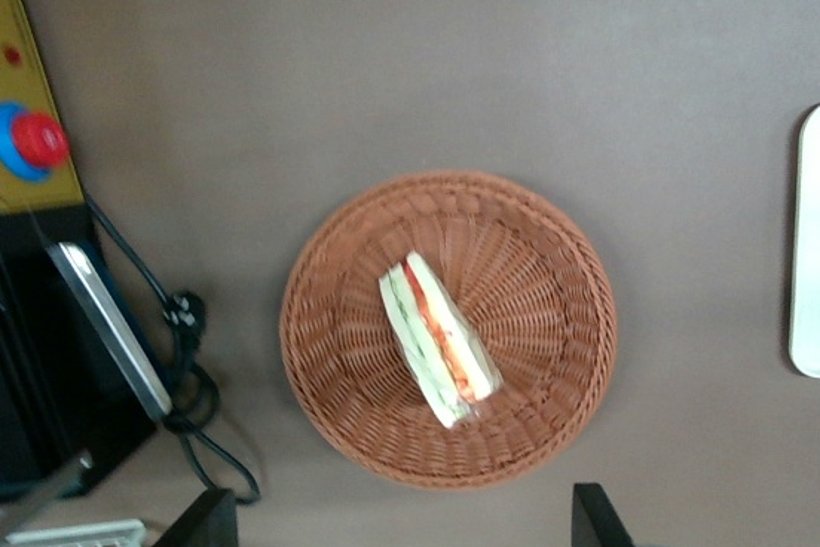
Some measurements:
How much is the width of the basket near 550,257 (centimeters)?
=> 29.2cm
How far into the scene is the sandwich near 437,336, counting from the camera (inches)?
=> 18.4in
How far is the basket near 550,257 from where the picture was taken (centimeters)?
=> 51.6cm
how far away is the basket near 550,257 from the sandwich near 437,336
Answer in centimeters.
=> 12.8cm
